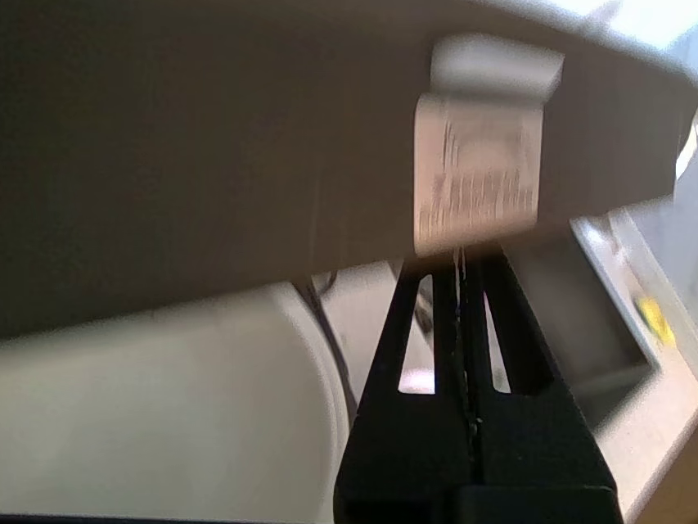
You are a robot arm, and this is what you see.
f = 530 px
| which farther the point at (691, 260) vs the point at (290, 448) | The point at (691, 260) |
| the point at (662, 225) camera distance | 37.7 inches |
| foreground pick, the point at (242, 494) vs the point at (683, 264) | The point at (242, 494) |
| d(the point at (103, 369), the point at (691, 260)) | 38.6 inches |
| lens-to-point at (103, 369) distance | 15.5 inches |
